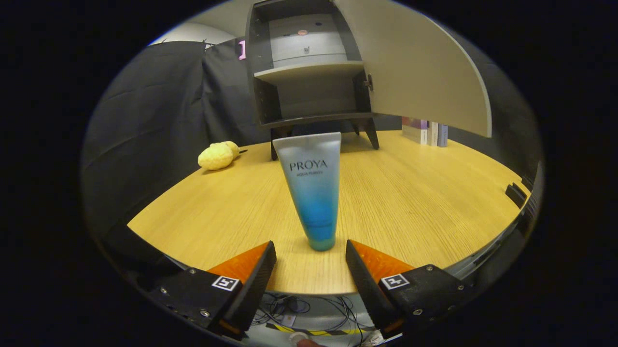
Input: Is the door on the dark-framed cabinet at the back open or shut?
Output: Wide open
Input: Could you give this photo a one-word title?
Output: Tube
Input: Can you measure the light wood counter seen at <411, 203> to the white-to-blue plastic tube seen at <311, 193>? [centimetres] A rough figure will do.
Output: approx. 17 centimetres
Input: Can you tell how far the spot at <346, 72> is from the camera? [centimetres] A rough figure will do.
Output: approx. 40 centimetres
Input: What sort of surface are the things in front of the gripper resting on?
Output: They are on a light wood tabletop with a visible grain.
Input: Checking: how far is the spot at <391, 232> from my camera right now? [centimetres] A rough figure will do.
Output: approx. 16 centimetres
Input: Given the white-to-blue plastic tube seen at <311, 193> and the light wood counter seen at <411, 203>, return the one closer to the camera.
Output: the white-to-blue plastic tube
